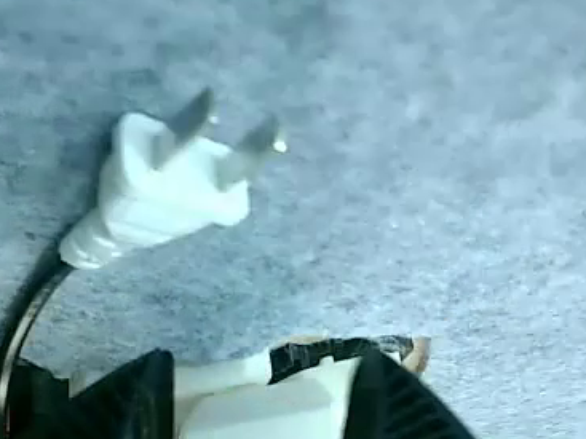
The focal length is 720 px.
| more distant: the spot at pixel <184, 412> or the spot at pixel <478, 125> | The spot at pixel <184, 412>. |
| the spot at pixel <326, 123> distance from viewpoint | 120 millimetres. |
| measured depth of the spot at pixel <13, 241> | 131 millimetres. |
